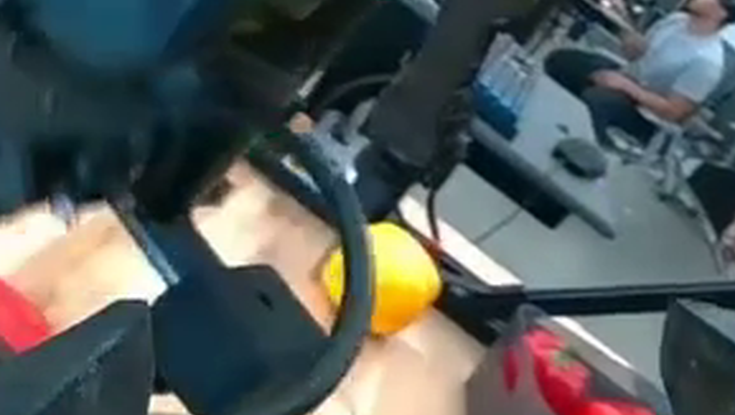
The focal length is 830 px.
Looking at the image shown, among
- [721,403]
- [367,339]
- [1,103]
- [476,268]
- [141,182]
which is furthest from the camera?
[476,268]

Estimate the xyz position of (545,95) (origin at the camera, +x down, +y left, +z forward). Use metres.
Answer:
(-0.195, -0.308, 1.440)

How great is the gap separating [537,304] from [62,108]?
0.594 meters

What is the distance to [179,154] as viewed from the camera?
0.804 feet

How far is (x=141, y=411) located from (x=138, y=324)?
0.011 meters

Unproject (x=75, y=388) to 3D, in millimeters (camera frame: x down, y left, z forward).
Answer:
(18, 29, 81)

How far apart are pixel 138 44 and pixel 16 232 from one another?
1.224ft

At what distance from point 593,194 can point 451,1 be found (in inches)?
26.73

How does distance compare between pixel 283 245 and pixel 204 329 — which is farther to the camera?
pixel 283 245

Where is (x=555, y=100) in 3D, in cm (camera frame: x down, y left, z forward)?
(-18.7, -32.7, 144.8)

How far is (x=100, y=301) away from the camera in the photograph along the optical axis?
504mm

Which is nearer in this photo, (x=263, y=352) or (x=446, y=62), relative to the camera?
(x=263, y=352)

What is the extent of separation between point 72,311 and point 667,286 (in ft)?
1.659

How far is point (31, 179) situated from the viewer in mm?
208

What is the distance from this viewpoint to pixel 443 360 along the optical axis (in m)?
0.707

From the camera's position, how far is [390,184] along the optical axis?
738 mm

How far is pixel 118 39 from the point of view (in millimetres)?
177

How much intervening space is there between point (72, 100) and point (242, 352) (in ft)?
0.296

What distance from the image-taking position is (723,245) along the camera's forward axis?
16.409 feet

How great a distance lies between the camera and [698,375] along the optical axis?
0.099 m

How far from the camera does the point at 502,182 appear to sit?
3.622ft

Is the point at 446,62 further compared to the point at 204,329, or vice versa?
the point at 446,62

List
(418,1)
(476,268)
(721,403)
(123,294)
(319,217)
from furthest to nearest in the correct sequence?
(418,1) → (476,268) → (319,217) → (123,294) → (721,403)
